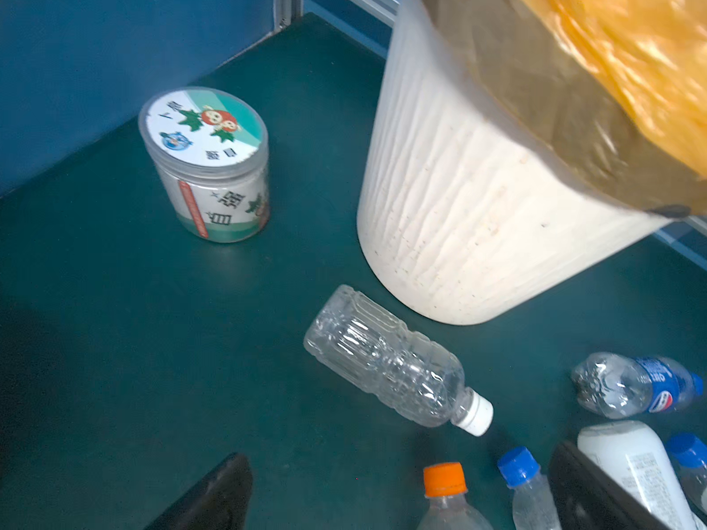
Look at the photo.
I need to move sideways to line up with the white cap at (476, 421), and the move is 6.5 cm right.
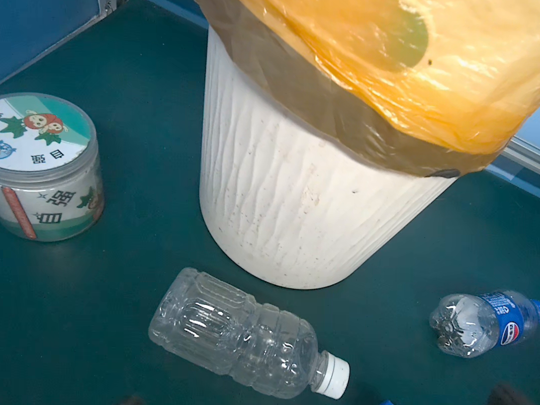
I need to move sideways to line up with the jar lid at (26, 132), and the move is 20.7 cm left.
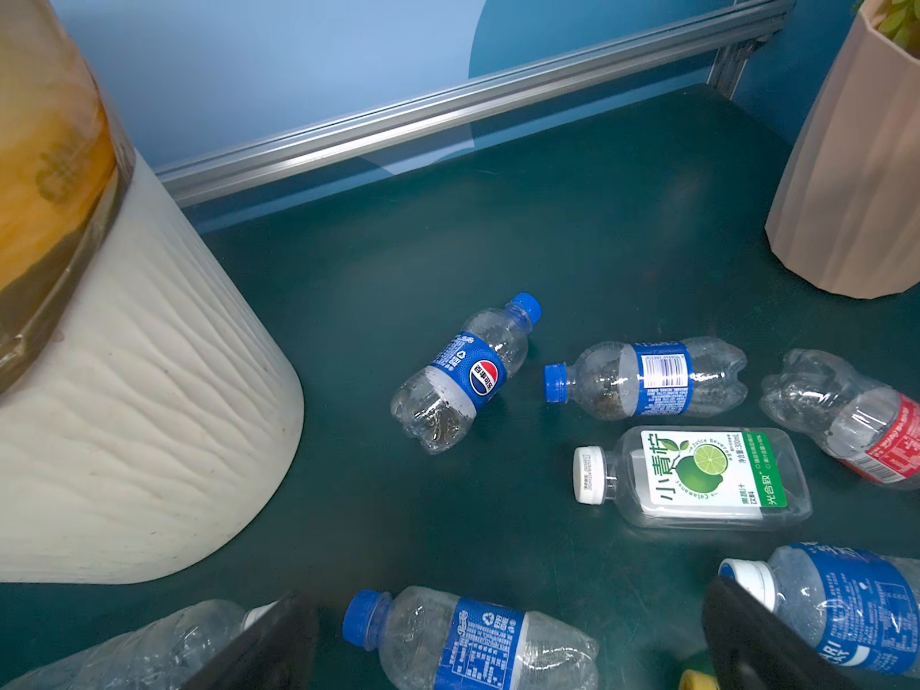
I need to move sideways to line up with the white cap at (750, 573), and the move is 15.2 cm right.
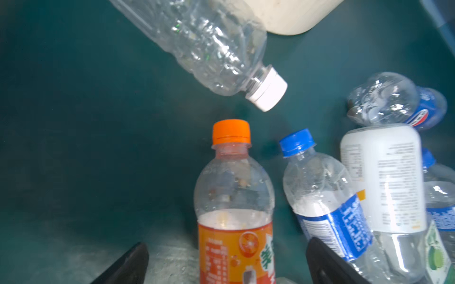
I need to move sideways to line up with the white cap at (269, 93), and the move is 3.7 cm right.
